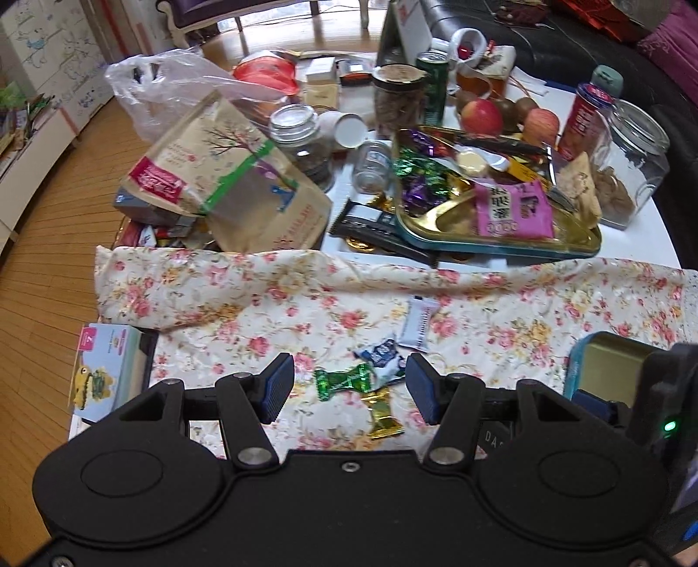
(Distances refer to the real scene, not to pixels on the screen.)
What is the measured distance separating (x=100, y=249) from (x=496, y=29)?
113.7cm

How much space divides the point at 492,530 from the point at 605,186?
1.738 ft

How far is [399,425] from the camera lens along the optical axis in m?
0.31

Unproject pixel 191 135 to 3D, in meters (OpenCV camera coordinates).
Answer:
(-0.200, -0.184, 0.339)

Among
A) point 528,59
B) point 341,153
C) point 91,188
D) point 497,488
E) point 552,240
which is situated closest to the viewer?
point 497,488

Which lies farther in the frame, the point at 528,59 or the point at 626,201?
the point at 528,59

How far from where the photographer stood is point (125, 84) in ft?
0.87

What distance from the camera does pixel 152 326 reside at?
13.76 inches

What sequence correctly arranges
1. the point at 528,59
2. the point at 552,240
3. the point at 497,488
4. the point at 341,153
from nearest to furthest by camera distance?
the point at 497,488
the point at 552,240
the point at 341,153
the point at 528,59

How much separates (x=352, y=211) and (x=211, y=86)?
0.854ft

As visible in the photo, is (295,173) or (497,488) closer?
(497,488)

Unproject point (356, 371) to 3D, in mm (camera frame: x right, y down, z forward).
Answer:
(4, 92, 334)

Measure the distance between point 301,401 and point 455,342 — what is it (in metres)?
0.18

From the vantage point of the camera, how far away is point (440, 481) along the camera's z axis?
53 millimetres

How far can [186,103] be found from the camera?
330 millimetres

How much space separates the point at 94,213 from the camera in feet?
3.27

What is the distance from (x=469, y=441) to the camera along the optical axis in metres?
0.06

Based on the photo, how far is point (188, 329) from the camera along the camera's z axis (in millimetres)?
371

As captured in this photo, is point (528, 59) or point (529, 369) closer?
point (529, 369)

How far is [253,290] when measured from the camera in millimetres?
359

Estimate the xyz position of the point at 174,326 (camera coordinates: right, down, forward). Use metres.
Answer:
(-0.219, 0.051, 0.356)

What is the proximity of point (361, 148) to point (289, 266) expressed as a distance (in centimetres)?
21.3

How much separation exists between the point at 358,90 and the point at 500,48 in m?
0.37
